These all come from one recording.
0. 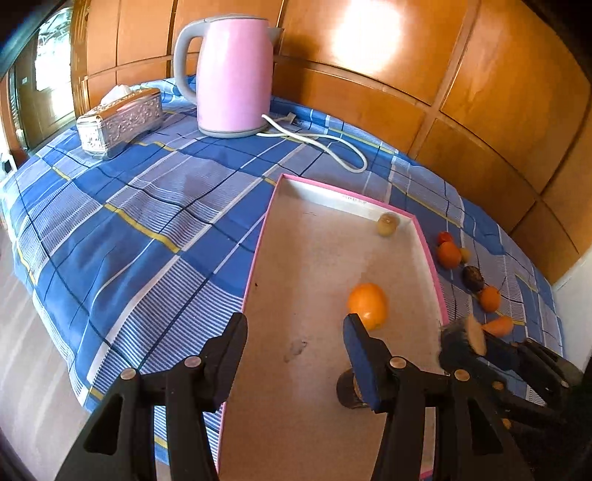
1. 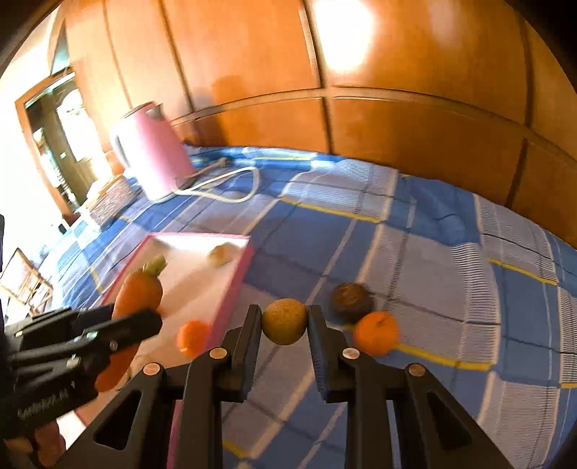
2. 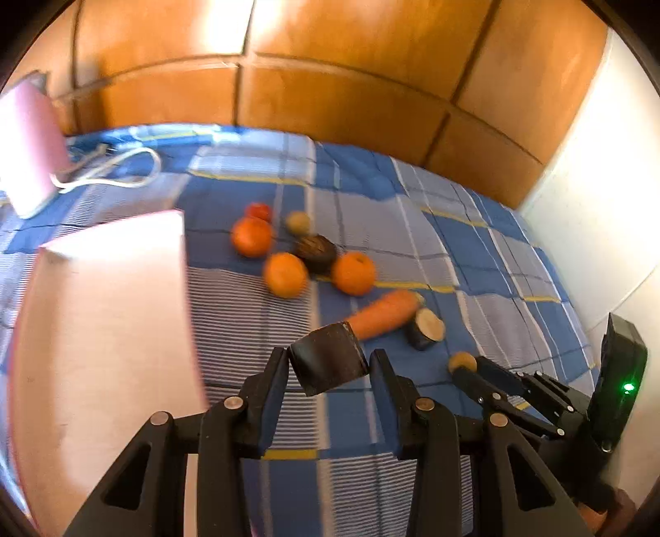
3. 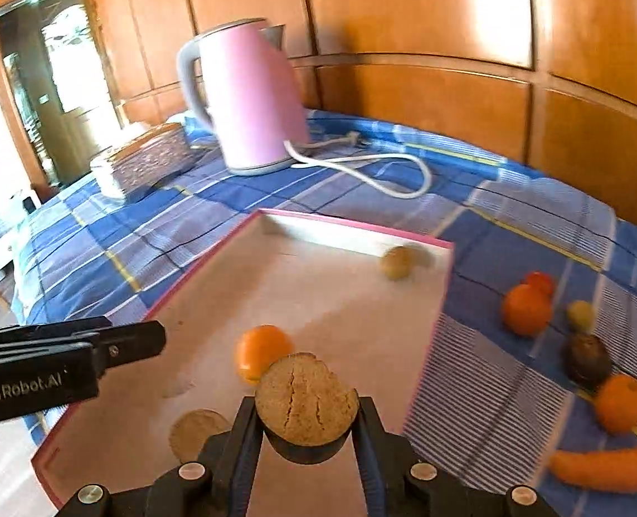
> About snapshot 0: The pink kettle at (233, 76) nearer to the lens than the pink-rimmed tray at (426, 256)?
nope
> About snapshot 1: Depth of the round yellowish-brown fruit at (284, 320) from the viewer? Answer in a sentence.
It's 114 mm away.
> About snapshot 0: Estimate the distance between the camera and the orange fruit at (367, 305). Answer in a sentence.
That's 169 mm.
